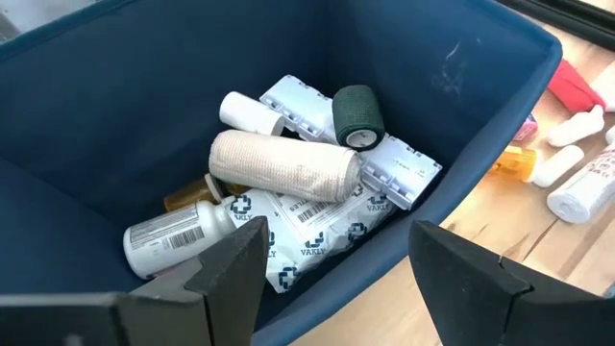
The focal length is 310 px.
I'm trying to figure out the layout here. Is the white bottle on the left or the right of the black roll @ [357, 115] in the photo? Left
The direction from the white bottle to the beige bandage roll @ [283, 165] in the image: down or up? Up
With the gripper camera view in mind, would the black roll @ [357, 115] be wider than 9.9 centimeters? No
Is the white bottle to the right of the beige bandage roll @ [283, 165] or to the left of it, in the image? Left
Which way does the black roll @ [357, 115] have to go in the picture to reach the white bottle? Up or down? Down
